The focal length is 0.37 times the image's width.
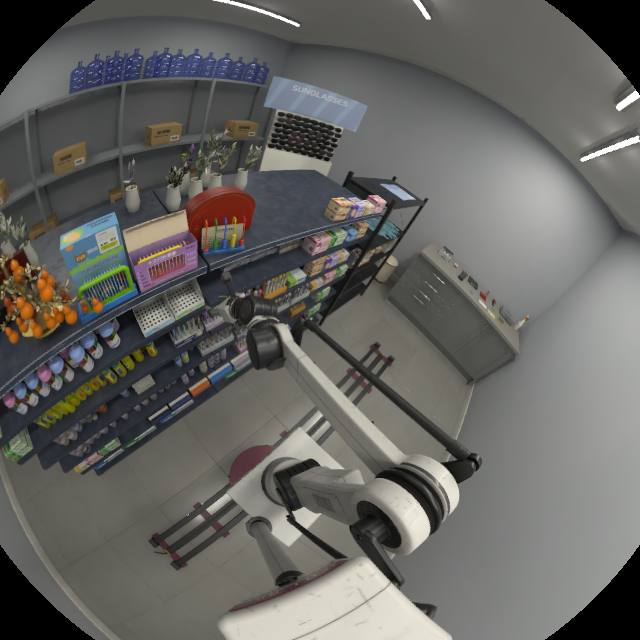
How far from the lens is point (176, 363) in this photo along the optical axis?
957 millimetres

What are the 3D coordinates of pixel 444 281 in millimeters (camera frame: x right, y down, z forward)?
(1416, -438, 2402)

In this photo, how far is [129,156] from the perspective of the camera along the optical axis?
81.91 inches

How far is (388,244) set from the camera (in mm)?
2249

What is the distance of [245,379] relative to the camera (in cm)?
184.2

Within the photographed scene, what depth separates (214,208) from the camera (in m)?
0.633

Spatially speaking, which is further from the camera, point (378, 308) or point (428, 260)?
point (378, 308)

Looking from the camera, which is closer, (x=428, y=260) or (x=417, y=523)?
(x=417, y=523)

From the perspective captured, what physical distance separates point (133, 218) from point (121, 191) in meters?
2.784

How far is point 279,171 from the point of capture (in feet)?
4.306

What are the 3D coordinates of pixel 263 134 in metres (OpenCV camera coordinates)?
(-1.120, -3.676, 3.568)

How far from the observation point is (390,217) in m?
3.017

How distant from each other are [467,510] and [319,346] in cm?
199.7

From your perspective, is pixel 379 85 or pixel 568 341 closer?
pixel 568 341

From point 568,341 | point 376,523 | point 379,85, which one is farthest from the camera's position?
point 379,85

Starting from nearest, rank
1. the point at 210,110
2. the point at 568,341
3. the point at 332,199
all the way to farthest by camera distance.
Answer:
the point at 332,199 < the point at 568,341 < the point at 210,110

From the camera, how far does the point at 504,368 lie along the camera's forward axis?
2.218m

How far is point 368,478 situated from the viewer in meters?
1.655

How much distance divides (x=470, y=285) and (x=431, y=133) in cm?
197.3

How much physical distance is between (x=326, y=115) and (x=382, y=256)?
1484mm

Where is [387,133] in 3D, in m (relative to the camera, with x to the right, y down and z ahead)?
(0.903, -2.494, 2.372)

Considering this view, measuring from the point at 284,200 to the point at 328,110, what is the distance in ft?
4.333

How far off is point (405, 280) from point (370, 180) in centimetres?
141.3
